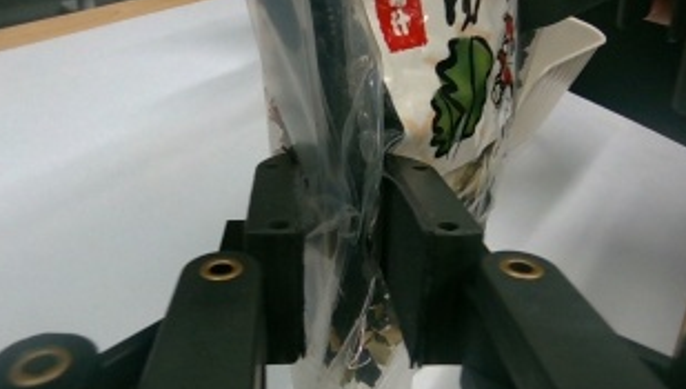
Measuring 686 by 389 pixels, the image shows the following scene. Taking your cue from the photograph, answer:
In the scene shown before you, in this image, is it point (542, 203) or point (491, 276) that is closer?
point (491, 276)

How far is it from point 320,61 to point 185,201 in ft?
0.707

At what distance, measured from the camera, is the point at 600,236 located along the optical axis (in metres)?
0.355

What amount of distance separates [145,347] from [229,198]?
24.6 cm

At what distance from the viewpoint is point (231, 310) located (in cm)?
6.6

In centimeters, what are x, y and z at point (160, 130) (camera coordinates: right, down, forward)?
(-13.3, -4.7, 34.6)

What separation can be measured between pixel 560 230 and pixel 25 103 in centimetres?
39.5

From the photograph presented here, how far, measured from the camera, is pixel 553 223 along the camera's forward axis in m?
0.356

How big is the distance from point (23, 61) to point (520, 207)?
1.323 ft

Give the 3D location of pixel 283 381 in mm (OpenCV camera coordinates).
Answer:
(-29, 89, 225)

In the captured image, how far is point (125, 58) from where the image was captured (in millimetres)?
405

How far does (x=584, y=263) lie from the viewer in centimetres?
33.2

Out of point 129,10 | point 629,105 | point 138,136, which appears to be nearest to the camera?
point 138,136

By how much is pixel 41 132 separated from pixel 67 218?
3.52 inches

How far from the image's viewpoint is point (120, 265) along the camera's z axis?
251 mm

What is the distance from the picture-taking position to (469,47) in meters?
0.134

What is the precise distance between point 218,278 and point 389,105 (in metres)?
0.065

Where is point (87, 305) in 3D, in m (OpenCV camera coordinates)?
(-0.128, 0.056, 0.231)

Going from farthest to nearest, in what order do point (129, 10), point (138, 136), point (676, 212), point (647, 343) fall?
point (129, 10) > point (676, 212) > point (138, 136) > point (647, 343)

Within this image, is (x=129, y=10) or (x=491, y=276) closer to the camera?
(x=491, y=276)

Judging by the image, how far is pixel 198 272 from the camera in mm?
74

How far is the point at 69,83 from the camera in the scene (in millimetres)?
364

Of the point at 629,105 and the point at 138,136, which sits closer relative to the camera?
the point at 138,136
